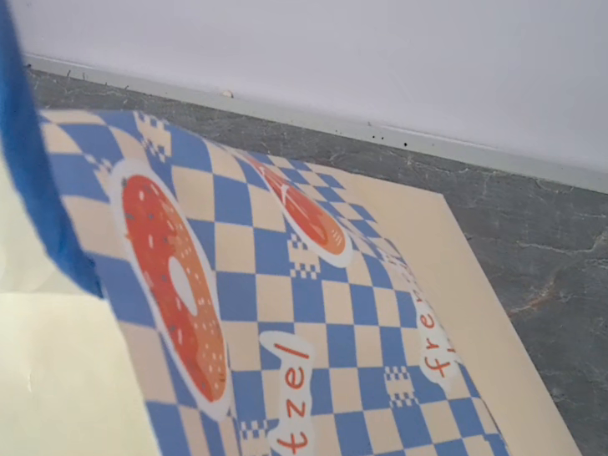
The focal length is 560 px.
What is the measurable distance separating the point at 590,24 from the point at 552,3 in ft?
0.107

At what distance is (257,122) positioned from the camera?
55.4 centimetres

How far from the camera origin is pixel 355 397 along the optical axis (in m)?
0.167

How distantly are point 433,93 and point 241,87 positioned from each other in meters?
0.182

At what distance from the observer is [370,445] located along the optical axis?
15.9 cm

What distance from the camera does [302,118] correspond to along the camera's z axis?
56.6 centimetres

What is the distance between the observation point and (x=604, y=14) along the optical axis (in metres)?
0.469

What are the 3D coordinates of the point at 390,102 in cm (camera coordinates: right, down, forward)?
(7.5, -10.4, 55.9)

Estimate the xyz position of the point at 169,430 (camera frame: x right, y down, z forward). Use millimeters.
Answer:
(-22, 31, 86)

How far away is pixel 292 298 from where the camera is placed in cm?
17.2

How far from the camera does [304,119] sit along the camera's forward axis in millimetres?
566

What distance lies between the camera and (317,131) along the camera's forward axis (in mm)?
549

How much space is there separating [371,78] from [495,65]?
0.336 ft

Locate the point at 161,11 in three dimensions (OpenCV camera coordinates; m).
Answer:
(-0.138, -0.186, 0.547)

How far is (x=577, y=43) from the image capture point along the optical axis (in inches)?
19.22
